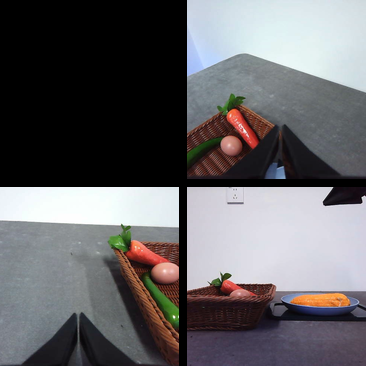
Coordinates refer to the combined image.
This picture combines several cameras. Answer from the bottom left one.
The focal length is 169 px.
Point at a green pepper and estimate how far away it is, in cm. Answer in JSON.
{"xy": [162, 303], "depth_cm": 26.0}
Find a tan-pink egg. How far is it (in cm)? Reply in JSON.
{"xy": [166, 272], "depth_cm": 33.3}
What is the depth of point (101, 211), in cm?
70.6
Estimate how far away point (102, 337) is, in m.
0.086
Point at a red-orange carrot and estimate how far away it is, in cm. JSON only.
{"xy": [147, 254], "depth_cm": 36.4}
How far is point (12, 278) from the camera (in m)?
0.361
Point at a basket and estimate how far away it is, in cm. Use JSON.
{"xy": [153, 314], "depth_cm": 21.0}
